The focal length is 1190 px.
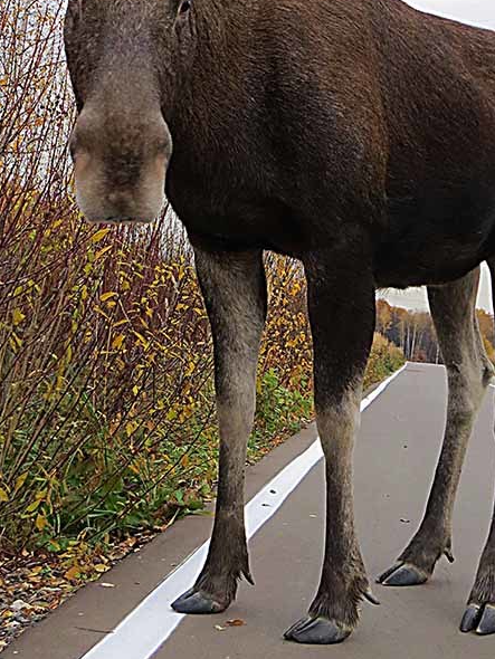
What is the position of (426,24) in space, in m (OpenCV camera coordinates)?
(0.80, -1.36, 5.28)

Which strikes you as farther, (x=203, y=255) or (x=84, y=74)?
(x=203, y=255)

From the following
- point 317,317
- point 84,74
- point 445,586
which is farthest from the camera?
point 445,586

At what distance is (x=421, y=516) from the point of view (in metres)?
7.45

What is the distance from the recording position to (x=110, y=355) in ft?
21.0

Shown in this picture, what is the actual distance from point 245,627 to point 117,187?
1922mm

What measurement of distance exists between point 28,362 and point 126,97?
8.20 ft

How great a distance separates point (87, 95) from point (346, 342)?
1.42 metres

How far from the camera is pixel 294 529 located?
667 cm

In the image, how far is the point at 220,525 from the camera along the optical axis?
4913 millimetres

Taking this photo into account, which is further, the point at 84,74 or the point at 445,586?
the point at 445,586

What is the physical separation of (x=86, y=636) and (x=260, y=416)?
8600 mm

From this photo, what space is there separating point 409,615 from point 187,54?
2451 mm

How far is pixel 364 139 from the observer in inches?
176

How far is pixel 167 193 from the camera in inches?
182

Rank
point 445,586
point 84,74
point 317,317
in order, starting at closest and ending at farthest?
point 84,74 → point 317,317 → point 445,586

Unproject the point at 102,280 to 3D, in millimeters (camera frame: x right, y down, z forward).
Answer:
(-773, -259, 6330)

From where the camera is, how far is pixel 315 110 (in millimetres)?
4307

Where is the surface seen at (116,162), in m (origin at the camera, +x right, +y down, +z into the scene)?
(-0.39, -0.50, 3.52)

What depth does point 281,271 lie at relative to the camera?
1496 cm

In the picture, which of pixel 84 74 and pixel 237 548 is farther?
pixel 237 548

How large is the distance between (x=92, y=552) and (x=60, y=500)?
35 centimetres

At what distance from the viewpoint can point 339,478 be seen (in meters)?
4.55
